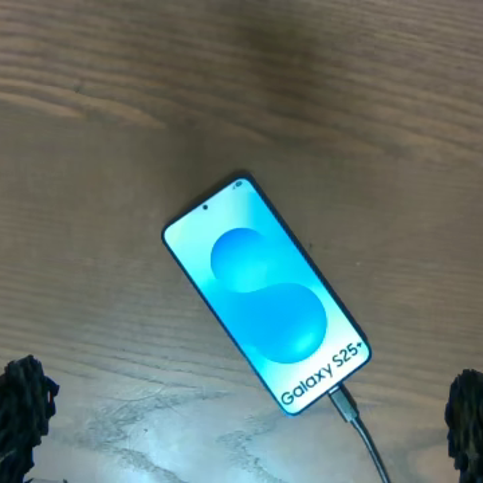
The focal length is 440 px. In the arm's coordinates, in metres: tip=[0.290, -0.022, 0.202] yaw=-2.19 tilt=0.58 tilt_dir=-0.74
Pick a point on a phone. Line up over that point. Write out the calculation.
Phone: at (267, 294)
Where the gripper would land: (221, 327)
Error right in the picture ≈ 0.031 m
Error up in the picture ≈ 0.022 m
Picture right, in the arm's axes = (cos(yaw), sin(yaw)) = (cos(-2.19), sin(-2.19)) = (-0.580, -0.814)
Picture up, in the arm's axes = (-sin(yaw), cos(yaw)) = (0.814, -0.580)
Move = error right × picture right + error up × picture up = 0.031 × (-0.580, -0.814) + 0.022 × (0.814, -0.580) = (0.000, -0.038) m
Target = tip + move = (0.290, -0.022) + (0.000, -0.038) = (0.290, -0.060) m
Distance to move = √(0.000² + (-0.038)²) = 0.038 m
Lined up before moving (within 0.02 m)? 0.038 ≥ 0.02, so no
